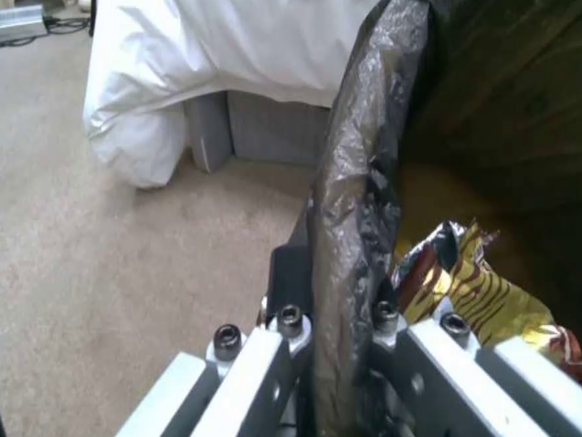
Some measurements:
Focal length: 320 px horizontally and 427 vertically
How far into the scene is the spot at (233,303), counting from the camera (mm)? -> Around 643 millimeters.
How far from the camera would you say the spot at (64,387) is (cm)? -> Roughly 55.2 centimeters from the viewpoint.
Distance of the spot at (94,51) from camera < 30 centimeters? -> No
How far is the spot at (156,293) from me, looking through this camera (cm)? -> Maybe 65.7 centimeters.
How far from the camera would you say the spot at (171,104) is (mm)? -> Around 743 millimeters.
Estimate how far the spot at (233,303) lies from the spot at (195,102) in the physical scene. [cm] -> I'd say 36.9 centimeters.
